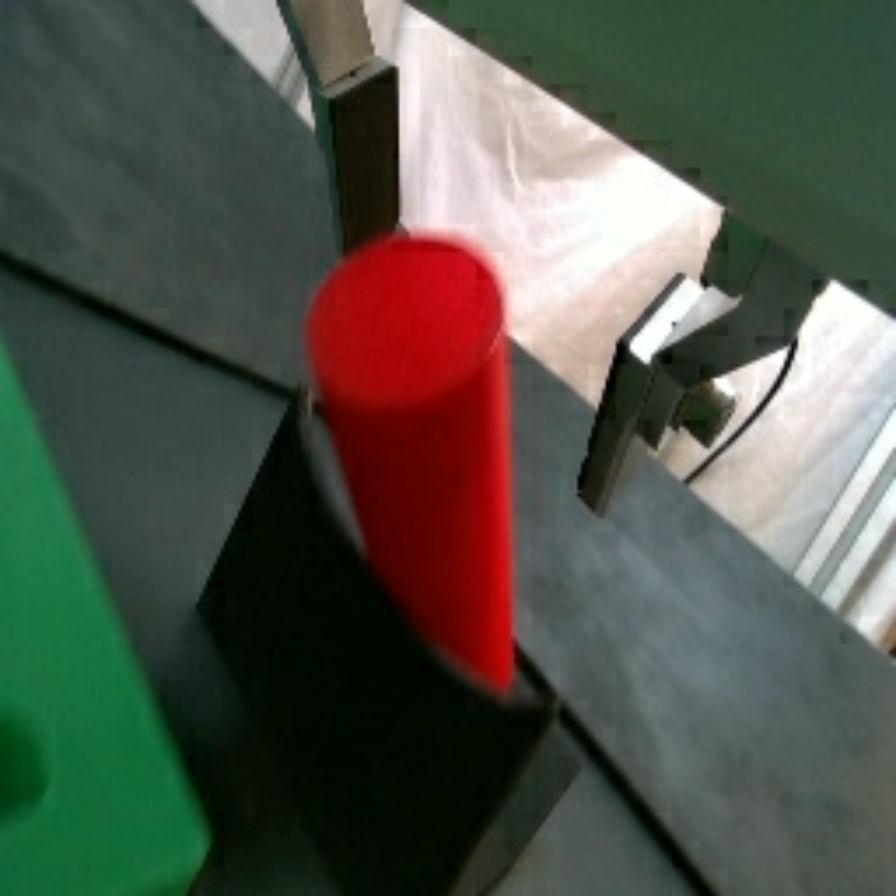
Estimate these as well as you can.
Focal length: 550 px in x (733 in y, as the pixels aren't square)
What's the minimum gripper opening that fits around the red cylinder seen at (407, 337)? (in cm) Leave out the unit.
4.3
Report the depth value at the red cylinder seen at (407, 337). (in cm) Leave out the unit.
12.7
